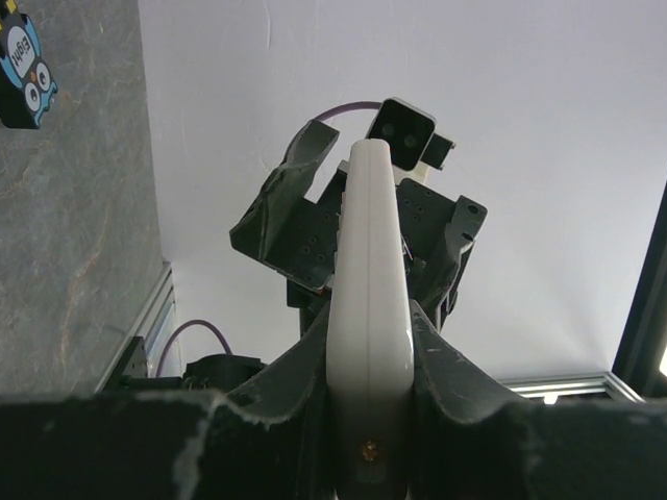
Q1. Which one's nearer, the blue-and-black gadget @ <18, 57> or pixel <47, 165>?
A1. The blue-and-black gadget @ <18, 57>.

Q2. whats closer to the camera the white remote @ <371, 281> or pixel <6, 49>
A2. The white remote @ <371, 281>.

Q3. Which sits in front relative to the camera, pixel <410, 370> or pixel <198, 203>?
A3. Pixel <410, 370>.

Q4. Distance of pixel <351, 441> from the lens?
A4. Approximately 3.3 inches.

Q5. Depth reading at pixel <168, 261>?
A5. Approximately 30.1 inches.

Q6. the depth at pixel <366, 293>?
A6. Approximately 3.7 inches.

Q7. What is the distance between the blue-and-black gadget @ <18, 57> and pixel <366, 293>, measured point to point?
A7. Approximately 12.2 inches.

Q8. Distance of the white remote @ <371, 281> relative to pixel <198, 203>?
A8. Approximately 26.8 inches.

